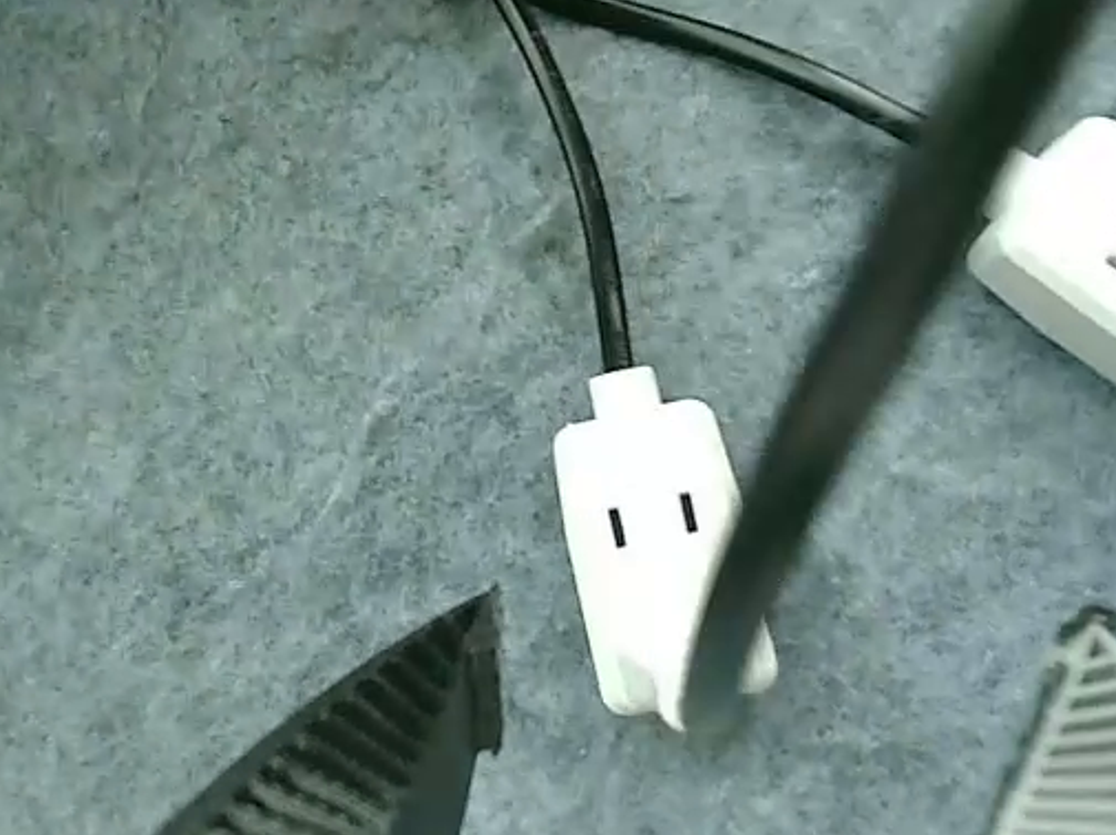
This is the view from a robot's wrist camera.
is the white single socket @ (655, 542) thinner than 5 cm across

Yes

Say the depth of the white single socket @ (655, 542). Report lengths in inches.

6 in

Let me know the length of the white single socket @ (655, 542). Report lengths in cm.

5 cm

